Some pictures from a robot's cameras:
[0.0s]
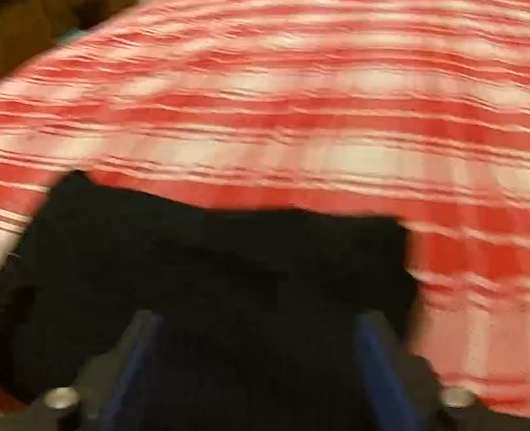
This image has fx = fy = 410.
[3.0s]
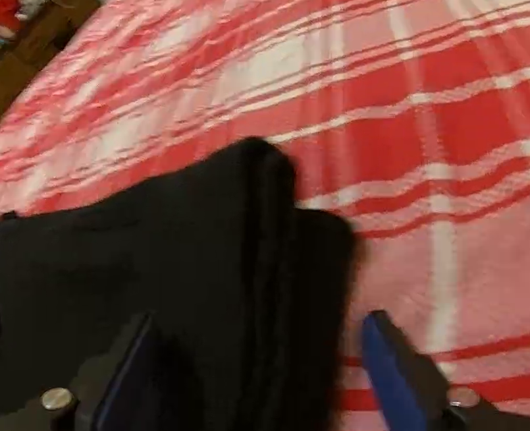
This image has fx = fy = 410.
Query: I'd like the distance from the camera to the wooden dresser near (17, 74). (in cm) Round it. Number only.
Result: 173
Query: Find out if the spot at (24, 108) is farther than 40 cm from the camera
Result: yes
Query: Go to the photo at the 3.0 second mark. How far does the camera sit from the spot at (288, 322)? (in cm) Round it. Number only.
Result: 12
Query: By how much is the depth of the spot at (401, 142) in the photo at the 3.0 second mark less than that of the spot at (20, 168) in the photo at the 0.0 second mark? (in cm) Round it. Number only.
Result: 27
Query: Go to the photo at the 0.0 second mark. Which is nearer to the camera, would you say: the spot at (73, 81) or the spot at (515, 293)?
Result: spot at (515, 293)
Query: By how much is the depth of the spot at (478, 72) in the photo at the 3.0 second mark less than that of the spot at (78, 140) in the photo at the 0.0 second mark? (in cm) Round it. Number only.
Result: 30
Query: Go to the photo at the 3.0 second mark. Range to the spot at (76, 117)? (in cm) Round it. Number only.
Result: 45
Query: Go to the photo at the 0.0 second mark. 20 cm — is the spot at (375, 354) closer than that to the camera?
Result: yes
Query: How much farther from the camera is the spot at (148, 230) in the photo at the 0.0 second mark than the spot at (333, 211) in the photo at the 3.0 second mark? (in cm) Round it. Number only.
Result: 9
